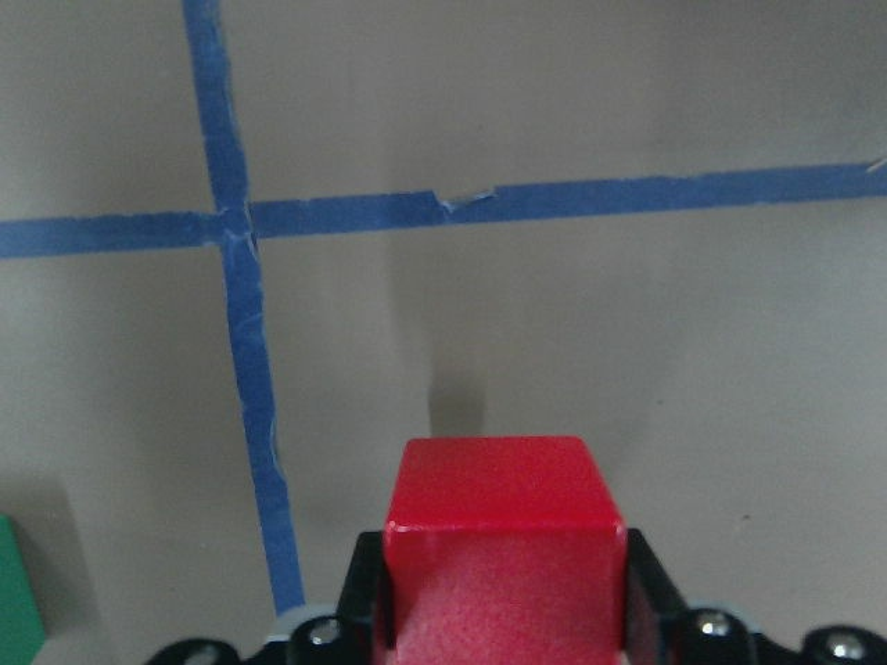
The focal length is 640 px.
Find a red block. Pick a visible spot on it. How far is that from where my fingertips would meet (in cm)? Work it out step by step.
Where the fingertips would meet: at (497, 565), depth ≈ 16.0 cm
Red block: at (506, 529), depth ≈ 13.3 cm
Ahead = object depth - fingertip depth = 13.3 - 16.0 = -2.7 cm
Right of the fingertips ≈ 0.0 cm
Down from the fingertips ≈ -1.7 cm
Total distance = √(ahead² + right² + down²) = √((-2.7)² + 0.0² + (-1.7)²) = 3.2 cm
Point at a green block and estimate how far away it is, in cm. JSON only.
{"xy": [22, 636], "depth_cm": 19.5}
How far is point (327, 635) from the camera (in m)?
0.11
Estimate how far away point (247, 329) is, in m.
0.18
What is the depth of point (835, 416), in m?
0.21
